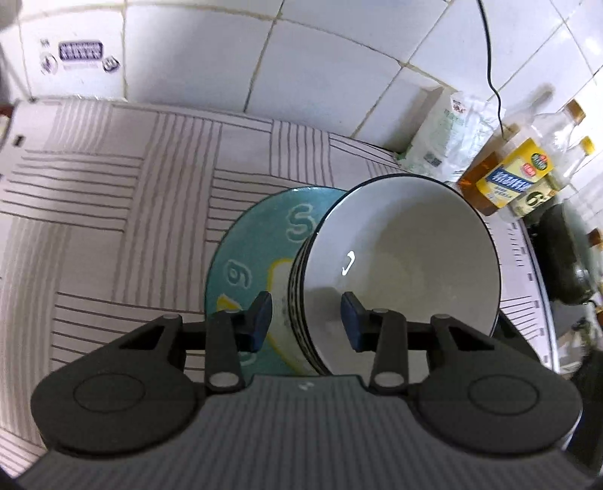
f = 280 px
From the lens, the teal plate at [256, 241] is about 20 cm away.
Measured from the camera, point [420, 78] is 27 cm away.
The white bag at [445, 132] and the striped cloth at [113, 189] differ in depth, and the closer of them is the striped cloth.
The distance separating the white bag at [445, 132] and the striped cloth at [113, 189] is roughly 36 cm.
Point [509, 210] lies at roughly 43 cm from the camera.
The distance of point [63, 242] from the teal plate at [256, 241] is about 17 cm.
